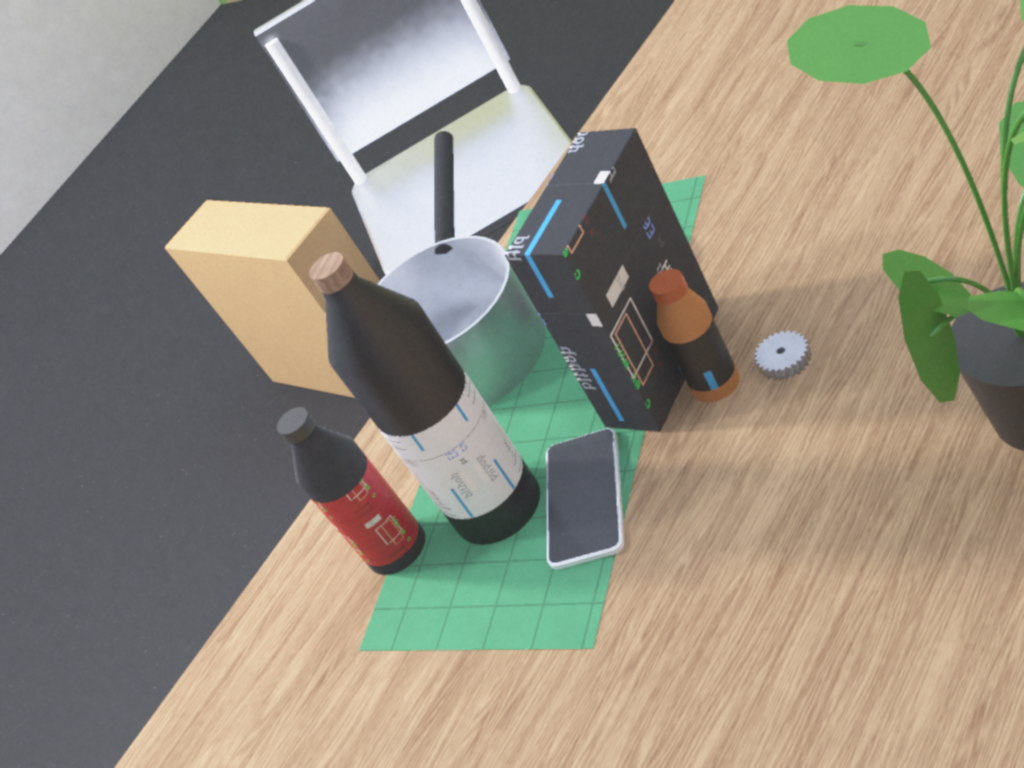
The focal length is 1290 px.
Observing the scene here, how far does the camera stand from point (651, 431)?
46.35 inches

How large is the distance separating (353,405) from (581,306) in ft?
6.547

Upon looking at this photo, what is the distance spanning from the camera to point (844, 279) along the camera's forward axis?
1203mm

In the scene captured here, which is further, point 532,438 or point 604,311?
point 532,438

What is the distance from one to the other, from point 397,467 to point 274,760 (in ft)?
1.043

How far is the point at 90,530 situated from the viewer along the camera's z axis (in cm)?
313.5

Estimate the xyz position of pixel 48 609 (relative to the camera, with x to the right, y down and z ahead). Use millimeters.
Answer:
(-1073, 522, 2994)

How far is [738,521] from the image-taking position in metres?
1.064

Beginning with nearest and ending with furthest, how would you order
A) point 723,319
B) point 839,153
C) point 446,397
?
point 446,397
point 723,319
point 839,153

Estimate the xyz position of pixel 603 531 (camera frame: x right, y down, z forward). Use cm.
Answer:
(7.8, 12.6, 110.8)

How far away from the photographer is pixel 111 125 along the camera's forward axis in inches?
190.07

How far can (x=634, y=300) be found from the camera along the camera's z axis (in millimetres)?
1122

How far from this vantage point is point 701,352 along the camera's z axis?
44.39 inches

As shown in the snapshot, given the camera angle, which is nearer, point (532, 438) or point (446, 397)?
point (446, 397)

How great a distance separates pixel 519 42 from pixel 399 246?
5.203ft

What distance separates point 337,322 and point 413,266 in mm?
368

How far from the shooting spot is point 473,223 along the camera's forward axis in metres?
2.459
